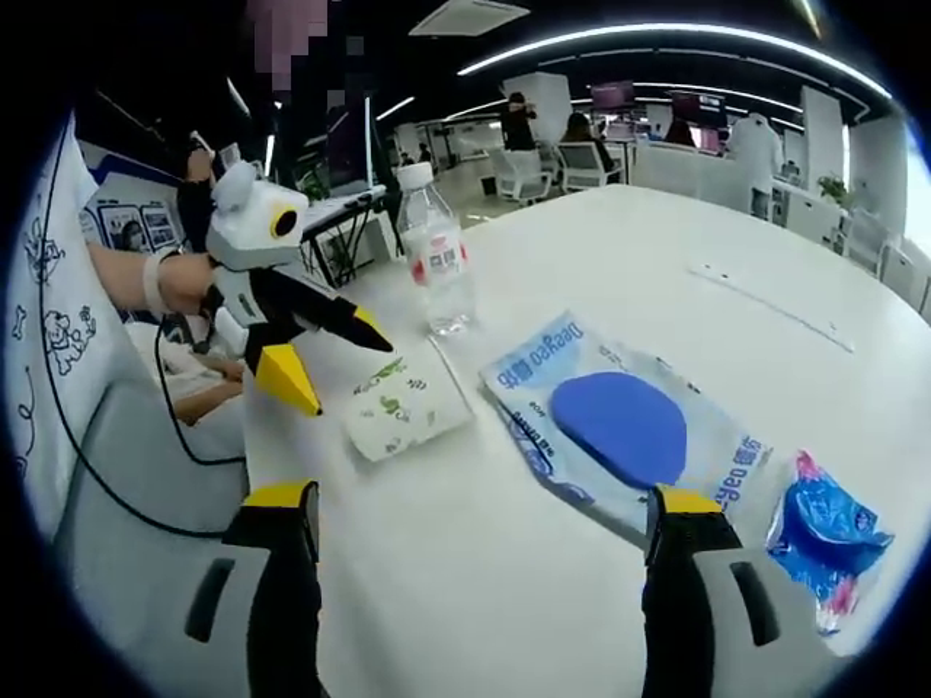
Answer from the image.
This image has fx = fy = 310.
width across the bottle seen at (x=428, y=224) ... 5.4 centimetres
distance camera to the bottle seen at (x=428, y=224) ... 25.0 centimetres
